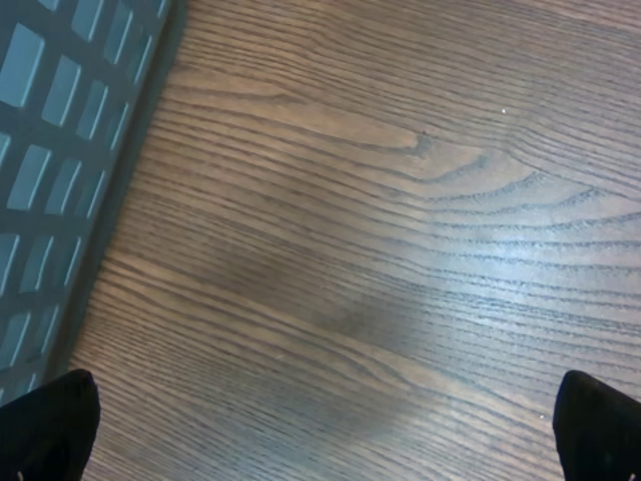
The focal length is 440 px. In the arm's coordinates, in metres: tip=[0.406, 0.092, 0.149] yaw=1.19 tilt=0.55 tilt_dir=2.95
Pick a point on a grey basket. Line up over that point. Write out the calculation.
Grey basket: pixel (28, 78)
Going straight down, the gripper lands at: (347, 322)
Gap right in the picture ≈ -0.108 m
Gap up in the picture ≈ 0.095 m
Picture right, in the arm's axes = (cos(yaw), sin(yaw)) = (cos(1.19), sin(1.19)) = (0.372, 0.928)
Picture up, in the arm's axes = (-sin(yaw), cos(yaw)) = (-0.928, 0.372)
Move = gap right × picture right + gap up × picture up = -0.108 × (0.372, 0.928) + 0.095 × (-0.928, 0.372) = (-0.128, -0.065) m
Goal = tip + move = (0.406, 0.092) + (-0.128, -0.065) = (0.278, 0.027) m
Distance to move = √((-0.128)² + (-0.065)²) = 0.144 m
Lined up before the move (within 0.02 m)? 0.144 ≥ 0.02, so no
